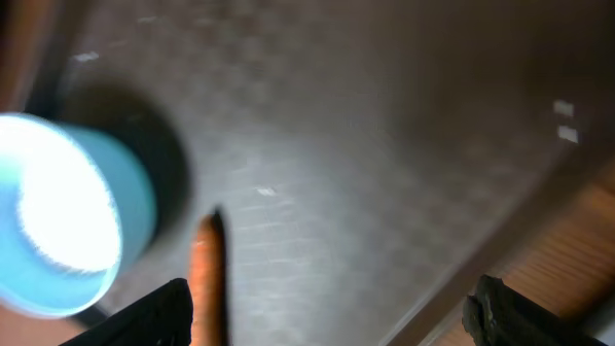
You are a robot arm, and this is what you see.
Q1. Could you estimate how far the light blue cup @ (48, 291) is from the fingertips of the gripper?
A1. roughly 0.222 meters

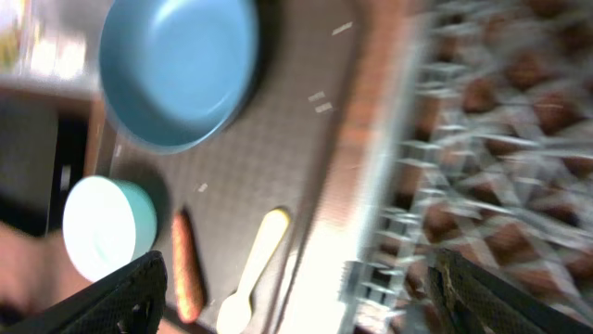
Q2. Could you estimate how far the spoon handle @ (274, 223) is from the fingertips of the gripper?
A2. roughly 0.223 meters

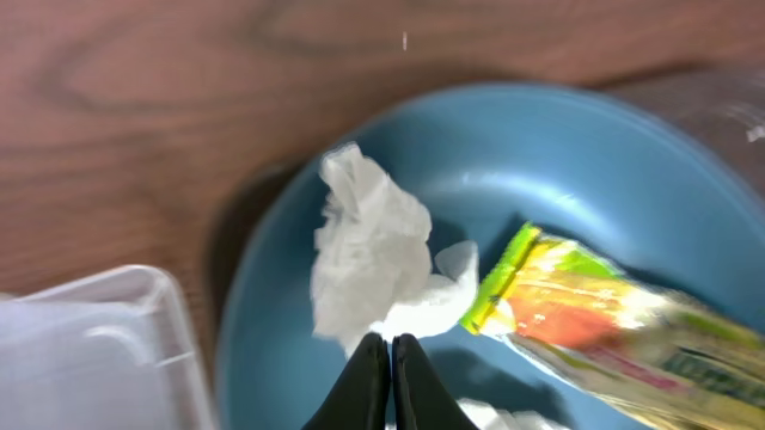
Q3. Could you estimate how far the white tissue @ (378, 293) is from the fingertips of the gripper?
A3. roughly 0.039 meters

